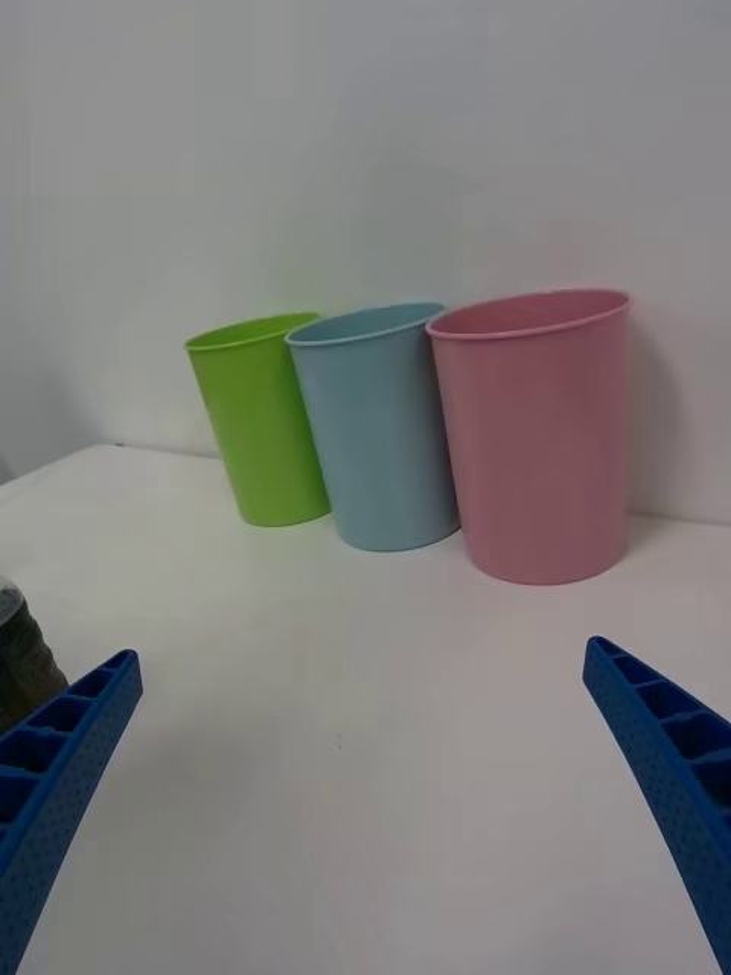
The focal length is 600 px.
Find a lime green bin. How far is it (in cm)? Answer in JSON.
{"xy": [259, 419], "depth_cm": 64.3}
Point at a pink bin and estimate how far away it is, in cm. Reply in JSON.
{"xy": [539, 434], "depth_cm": 45.3}
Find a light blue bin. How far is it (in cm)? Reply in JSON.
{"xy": [383, 428], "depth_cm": 54.5}
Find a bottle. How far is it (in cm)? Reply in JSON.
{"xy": [23, 655], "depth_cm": 40.6}
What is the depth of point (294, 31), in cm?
59.0
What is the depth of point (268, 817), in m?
0.36
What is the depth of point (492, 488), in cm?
49.1
